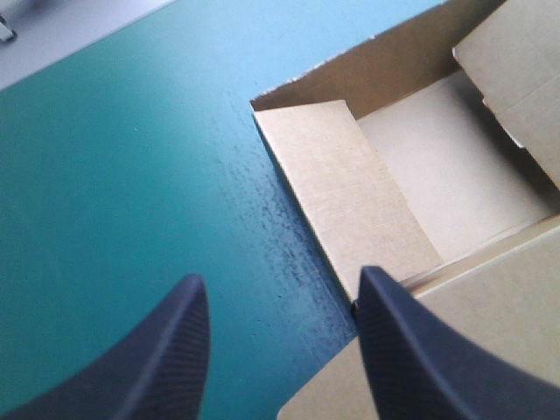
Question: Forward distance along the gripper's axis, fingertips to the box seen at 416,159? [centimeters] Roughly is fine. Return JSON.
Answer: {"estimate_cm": 33}

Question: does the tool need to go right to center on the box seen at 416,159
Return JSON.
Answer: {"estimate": true}

